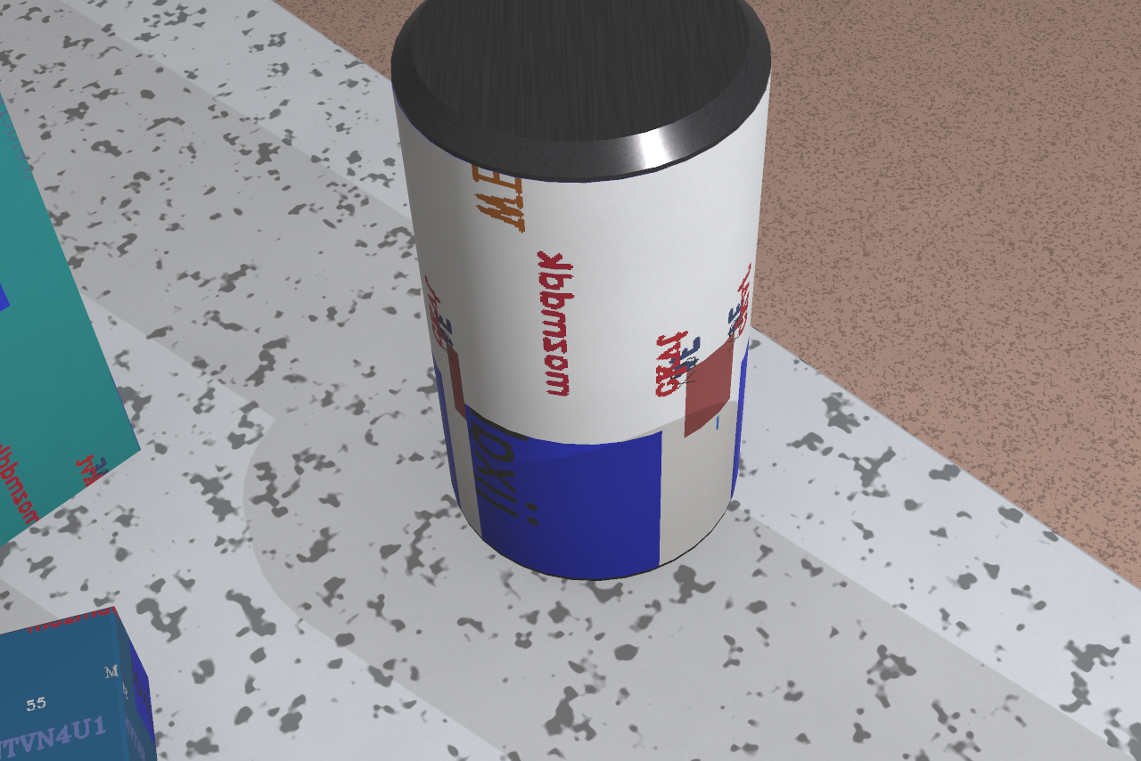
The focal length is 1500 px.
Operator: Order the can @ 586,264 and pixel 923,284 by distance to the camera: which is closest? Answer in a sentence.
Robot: The can @ 586,264 is the nearer one.
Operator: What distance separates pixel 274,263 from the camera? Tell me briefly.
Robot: Maybe 398 millimeters.
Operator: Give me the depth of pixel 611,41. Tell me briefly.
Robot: Approximately 255 millimeters.
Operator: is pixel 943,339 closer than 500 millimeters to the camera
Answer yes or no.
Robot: no
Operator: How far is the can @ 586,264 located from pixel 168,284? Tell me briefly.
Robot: Straight line: 179 millimeters.
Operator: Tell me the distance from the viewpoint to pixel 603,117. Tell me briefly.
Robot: Somewhere near 241 millimeters.
